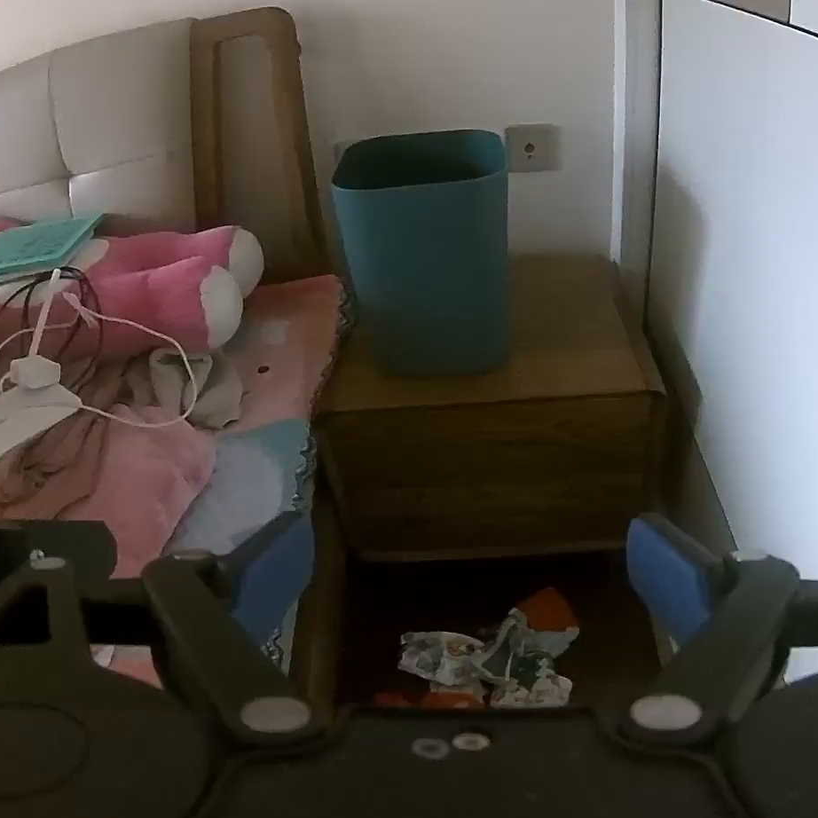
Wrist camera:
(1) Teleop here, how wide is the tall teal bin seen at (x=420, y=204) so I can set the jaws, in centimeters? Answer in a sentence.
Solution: Edge to edge, the tall teal bin seen at (x=420, y=204) spans 19.8 centimeters.
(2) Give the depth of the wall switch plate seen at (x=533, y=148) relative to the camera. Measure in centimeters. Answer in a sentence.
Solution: From the viewpoint of this photo, the wall switch plate seen at (x=533, y=148) is 103.6 centimeters away.
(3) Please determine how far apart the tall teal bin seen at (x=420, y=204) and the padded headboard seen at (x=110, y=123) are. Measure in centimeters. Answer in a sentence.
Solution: Taking depth into account, the tall teal bin seen at (x=420, y=204) and the padded headboard seen at (x=110, y=123) are 55.4 centimeters apart.
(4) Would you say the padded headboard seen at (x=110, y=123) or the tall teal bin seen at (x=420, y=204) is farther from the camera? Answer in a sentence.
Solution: For the padded headboard seen at (x=110, y=123) versus the tall teal bin seen at (x=420, y=204), the deeper object is the padded headboard.
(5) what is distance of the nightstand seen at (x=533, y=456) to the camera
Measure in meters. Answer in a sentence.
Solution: From where the picture was taken, the nightstand seen at (x=533, y=456) is about 0.897 meters away.
